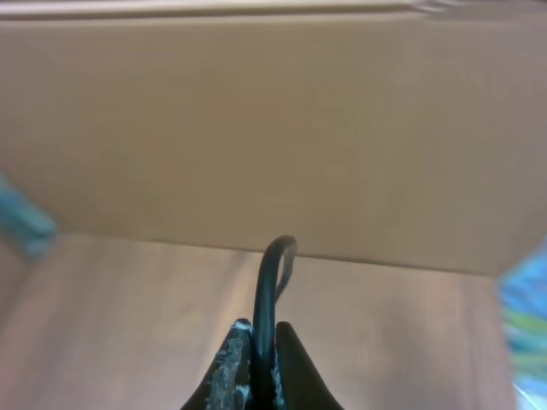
**Depth estimate for the surface at <128, 248>, please. (Unit: cm) Answer in JSON.**
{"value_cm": 68.6}

**Compute the depth difference, the surface at <140, 313> minus the surface at <256, 73>. (Unit: cm) Answer in JSON.**
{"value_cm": 28.4}

**The surface at <165, 310> is how far from the camera? (Unit: cm) Answer in JSON.**
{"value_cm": 61.0}

**Which lies at a shorter distance from the camera: the surface at <165, 388> or the surface at <95, 72>? Answer in JSON.**
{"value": "surface at <95, 72>"}

**How far does the surface at <117, 309> lie from the point of view of this shot? (Unit: cm) Answer in JSON.**
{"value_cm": 62.3}

**Compute the norm of the vector from the surface at <140, 313> to the surface at <128, 248>. (Unit: cm) Answer in JSON.**
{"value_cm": 13.3}

